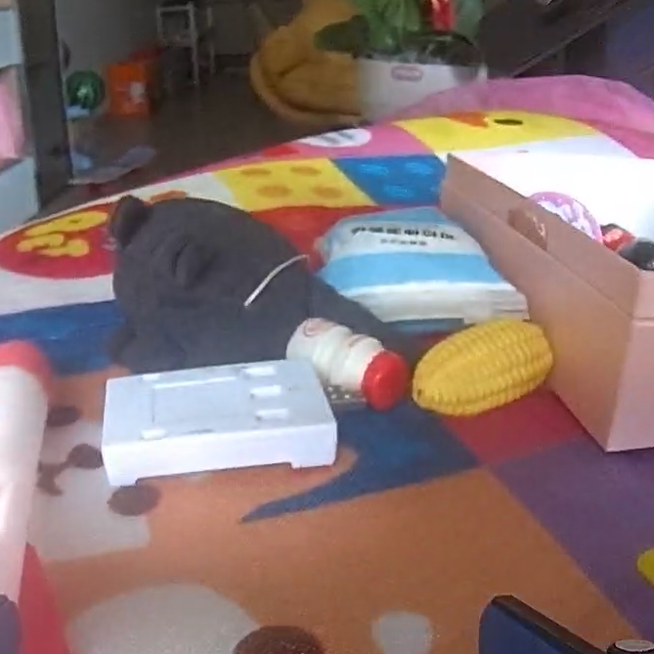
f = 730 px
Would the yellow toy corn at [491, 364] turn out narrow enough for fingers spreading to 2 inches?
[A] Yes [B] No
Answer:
[A]
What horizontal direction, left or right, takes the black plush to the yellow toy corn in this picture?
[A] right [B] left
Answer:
[A]
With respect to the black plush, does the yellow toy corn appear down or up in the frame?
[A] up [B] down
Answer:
[B]
